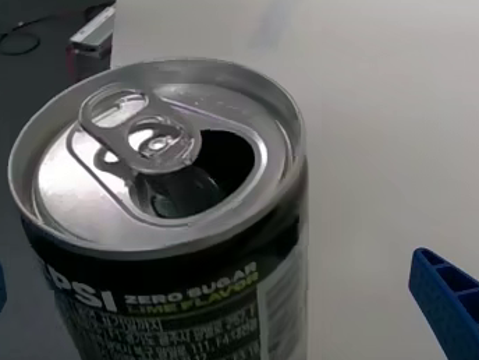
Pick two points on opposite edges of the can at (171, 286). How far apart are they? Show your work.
Real span ≈ 4.6 cm
Endpoints: (52, 286), (305, 286)
Apparent span = 305 - 52 = 253 px
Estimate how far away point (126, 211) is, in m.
0.085
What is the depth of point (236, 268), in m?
0.082
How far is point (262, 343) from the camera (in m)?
0.098
